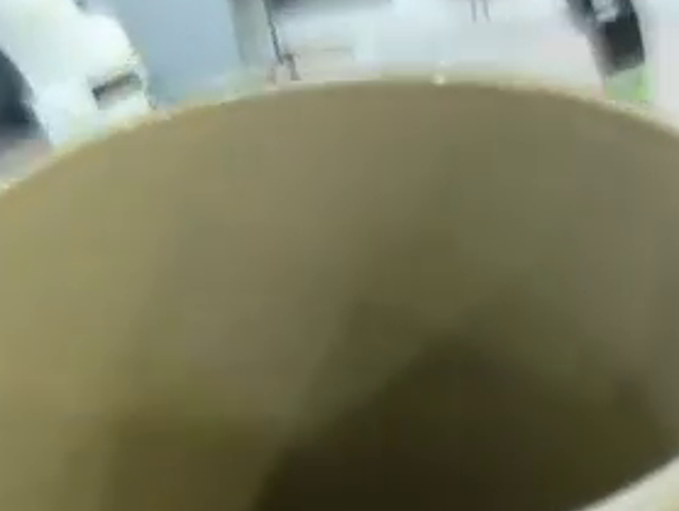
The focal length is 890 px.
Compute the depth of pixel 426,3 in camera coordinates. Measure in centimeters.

390.6 cm.

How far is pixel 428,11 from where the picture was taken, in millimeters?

3925 mm.

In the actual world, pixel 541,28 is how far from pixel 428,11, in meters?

3.150 m.

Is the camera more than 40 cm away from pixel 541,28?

Yes.

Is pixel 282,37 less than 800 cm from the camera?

Yes.

